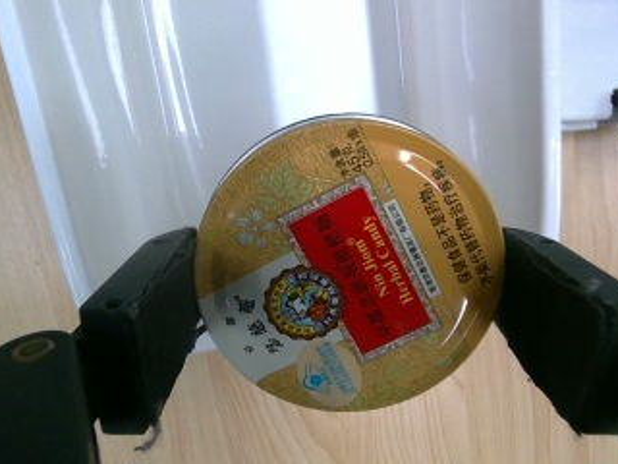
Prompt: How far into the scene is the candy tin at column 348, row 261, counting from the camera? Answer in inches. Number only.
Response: 3.4

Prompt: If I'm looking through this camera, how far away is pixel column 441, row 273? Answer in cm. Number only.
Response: 8.8

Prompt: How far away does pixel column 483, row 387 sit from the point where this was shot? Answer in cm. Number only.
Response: 31.8

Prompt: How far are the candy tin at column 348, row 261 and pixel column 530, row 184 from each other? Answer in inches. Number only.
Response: 4.3

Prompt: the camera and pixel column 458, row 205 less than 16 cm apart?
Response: Yes

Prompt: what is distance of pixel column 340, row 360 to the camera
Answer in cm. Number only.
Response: 9.2

